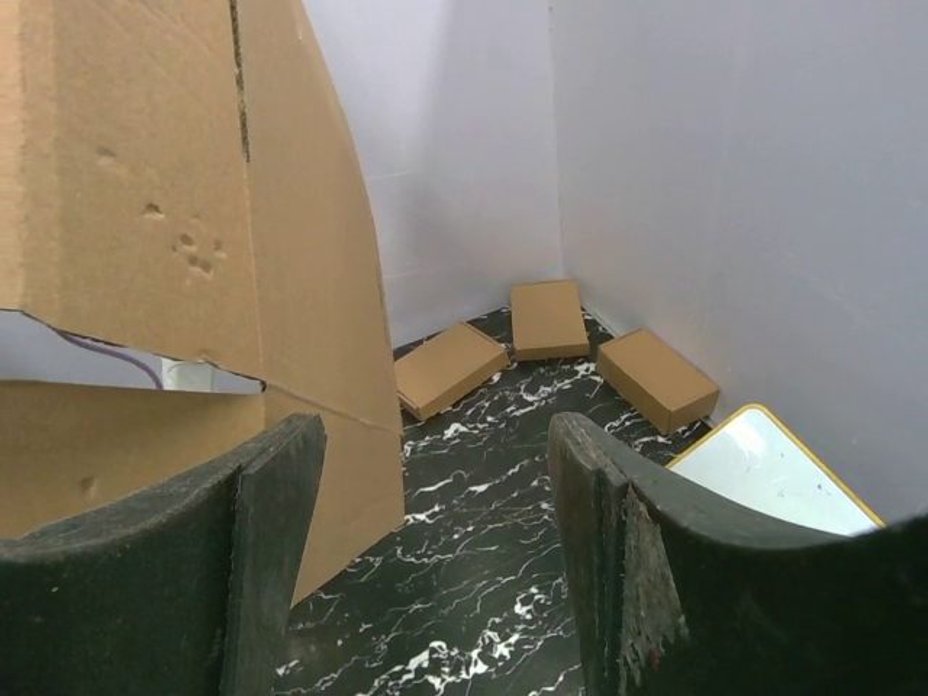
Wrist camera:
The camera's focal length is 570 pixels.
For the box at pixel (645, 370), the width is 10.9 centimetres.
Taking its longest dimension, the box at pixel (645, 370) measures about 18.4 centimetres.
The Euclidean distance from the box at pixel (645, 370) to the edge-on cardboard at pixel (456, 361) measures 32.2 centimetres.
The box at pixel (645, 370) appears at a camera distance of 90.5 centimetres.
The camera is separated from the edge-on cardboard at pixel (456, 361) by 101.3 centimetres.
